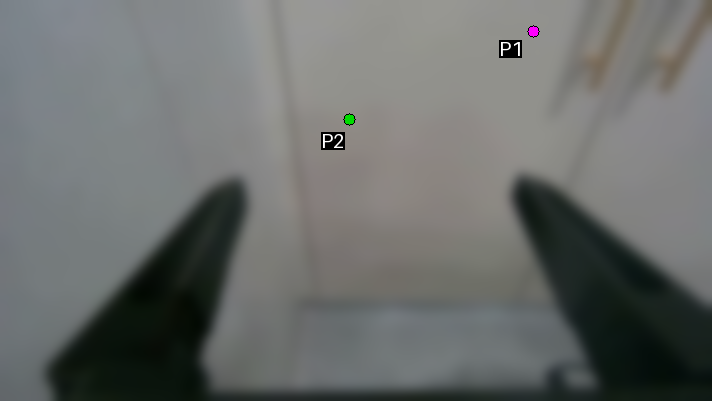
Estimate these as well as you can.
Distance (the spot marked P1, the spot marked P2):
0.231 m
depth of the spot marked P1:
0.393 m
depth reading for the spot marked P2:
0.470 m
